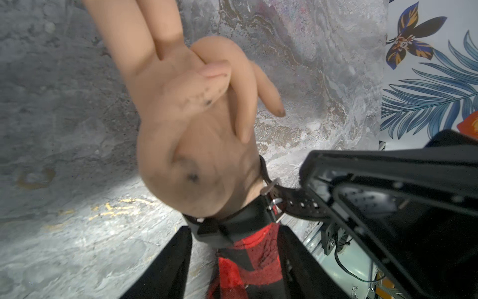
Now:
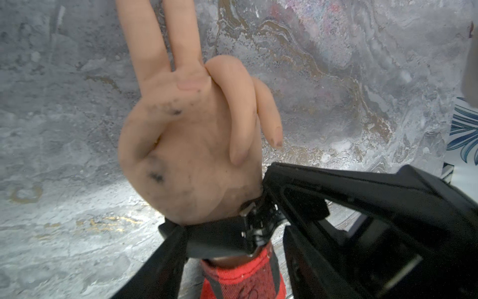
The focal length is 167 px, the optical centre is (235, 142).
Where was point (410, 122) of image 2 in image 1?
[357, 106]
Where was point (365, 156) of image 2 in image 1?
[330, 134]
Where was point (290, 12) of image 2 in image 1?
[273, 10]
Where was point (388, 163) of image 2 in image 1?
[345, 140]
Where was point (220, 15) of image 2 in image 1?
[220, 6]
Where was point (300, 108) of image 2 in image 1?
[284, 92]
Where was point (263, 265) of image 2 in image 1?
moved
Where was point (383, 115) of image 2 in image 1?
[339, 100]
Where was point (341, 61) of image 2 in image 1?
[310, 54]
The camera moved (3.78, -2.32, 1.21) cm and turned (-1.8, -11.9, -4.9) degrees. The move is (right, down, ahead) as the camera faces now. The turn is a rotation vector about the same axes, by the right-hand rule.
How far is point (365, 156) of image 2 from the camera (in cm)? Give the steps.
Match in image 1: (330, 134)
Lens distortion: small
Without the rotation = (330, 134) rotated by (1.8, 11.9, 4.9) degrees = (384, 138)
Parallax in x = 384 - 365 = 19 px
Pixels from centre = 384 - 235 = 149 px
Depth = (focal length * move right - pixels from centre * move ahead) / parallax = (167 * 3.78 - 149 * 1.21) / 19 = (631.26 - 180.29) / 19 = 450.97 / 19 = 23.7 cm
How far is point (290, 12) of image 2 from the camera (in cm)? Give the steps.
Match in image 1: (273, 10)
Lens distortion: small, but non-square pixels can throw off triangulation
Depth by eye: about 15.0 cm
